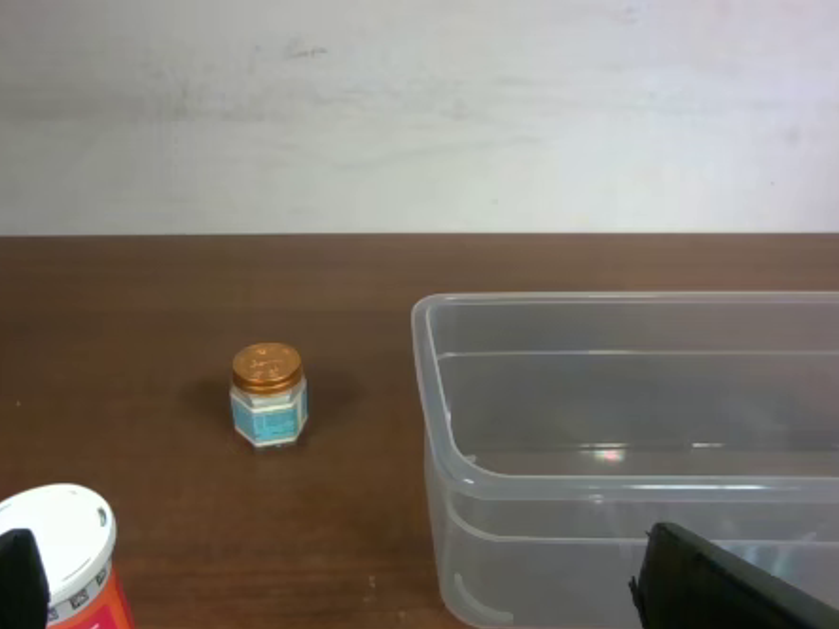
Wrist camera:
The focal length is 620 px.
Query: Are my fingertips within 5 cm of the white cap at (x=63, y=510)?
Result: No.
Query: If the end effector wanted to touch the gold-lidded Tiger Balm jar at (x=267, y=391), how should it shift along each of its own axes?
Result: 4.4 cm to the left, then 10.1 cm down, then 22.2 cm forward.
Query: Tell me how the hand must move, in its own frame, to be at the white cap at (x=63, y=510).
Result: 7.5 cm to the left, then 3.9 cm down, then 5.5 cm forward.
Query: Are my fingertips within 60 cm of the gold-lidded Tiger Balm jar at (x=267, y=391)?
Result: Yes.
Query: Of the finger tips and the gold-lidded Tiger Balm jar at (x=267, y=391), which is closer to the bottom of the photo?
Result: The finger tips.
